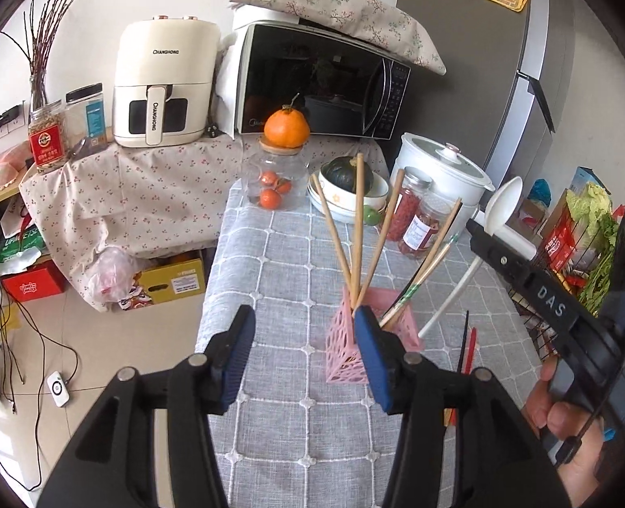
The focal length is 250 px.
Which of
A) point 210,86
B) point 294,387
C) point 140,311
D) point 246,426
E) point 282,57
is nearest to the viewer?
point 246,426

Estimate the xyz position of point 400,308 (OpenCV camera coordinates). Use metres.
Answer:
(0.091, 0.056, 0.243)

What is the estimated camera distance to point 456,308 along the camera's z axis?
1.279ft

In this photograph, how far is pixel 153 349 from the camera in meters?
0.509

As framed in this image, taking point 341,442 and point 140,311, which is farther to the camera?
point 140,311

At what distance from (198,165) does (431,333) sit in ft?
1.856

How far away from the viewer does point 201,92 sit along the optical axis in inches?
16.25

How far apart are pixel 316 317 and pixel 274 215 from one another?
0.746ft

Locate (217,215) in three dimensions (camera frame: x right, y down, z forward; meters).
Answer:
(-0.239, -0.098, 0.594)

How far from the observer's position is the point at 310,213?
1.635 feet

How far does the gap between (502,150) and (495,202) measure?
0.590 m

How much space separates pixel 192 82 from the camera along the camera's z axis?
1.237ft

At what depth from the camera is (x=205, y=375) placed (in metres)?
0.072

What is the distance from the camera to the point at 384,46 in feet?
1.380

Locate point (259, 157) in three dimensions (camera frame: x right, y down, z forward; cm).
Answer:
(-9.8, -18.0, 43.6)

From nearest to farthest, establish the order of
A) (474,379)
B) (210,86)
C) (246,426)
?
(474,379)
(246,426)
(210,86)

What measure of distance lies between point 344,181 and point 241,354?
42.0cm

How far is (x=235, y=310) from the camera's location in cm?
30.4

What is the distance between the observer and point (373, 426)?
227mm

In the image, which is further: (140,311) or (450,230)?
(140,311)

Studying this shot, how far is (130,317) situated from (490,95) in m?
1.211

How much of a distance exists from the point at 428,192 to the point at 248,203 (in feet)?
1.176

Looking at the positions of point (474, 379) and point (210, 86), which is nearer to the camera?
point (474, 379)
